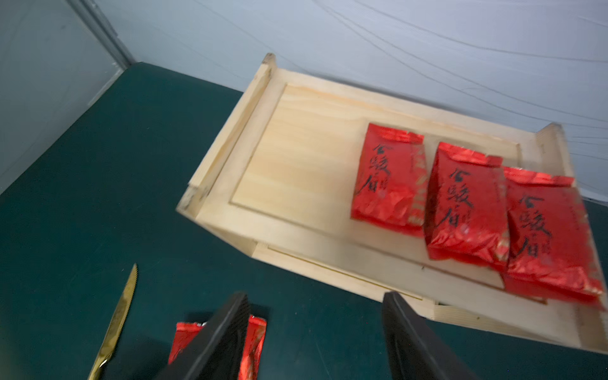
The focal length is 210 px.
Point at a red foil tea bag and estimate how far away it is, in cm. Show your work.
Position in the image: (552, 269)
Opposite edges: (553, 297), (554, 176)
Apparent span = √((554 − 553)² + (297 − 176)²) = 121 px
True span ≈ 9.0 cm
Distance from the camera = focal length × true span / apparent span = 210 × 9.0 / 121 = 15.6 cm
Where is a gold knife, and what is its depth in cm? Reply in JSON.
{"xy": [115, 327], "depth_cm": 31.5}
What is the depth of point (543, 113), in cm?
34.8
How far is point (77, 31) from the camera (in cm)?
45.9
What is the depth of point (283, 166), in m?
0.20
